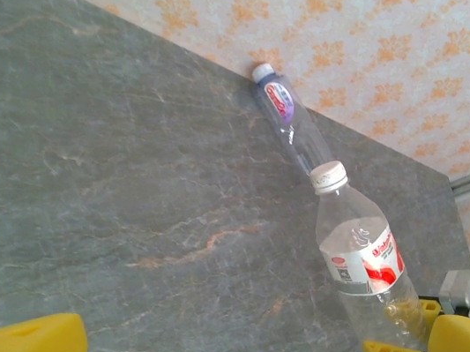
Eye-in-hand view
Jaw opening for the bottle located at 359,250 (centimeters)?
6.6
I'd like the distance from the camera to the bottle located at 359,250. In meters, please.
0.300
